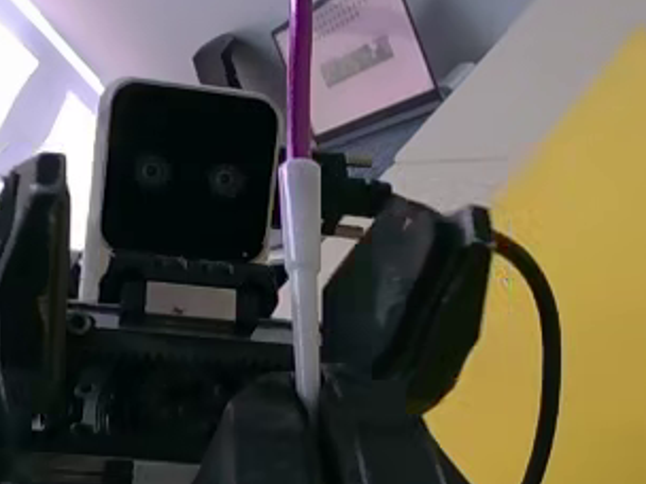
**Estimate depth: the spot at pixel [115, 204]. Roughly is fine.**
20 centimeters

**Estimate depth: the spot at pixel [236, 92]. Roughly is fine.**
21 centimeters

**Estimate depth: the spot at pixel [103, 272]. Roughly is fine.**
20 centimeters

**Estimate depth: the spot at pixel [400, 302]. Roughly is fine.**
13 centimeters

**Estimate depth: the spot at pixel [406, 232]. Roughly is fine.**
14 centimeters

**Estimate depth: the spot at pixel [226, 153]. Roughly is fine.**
21 centimeters

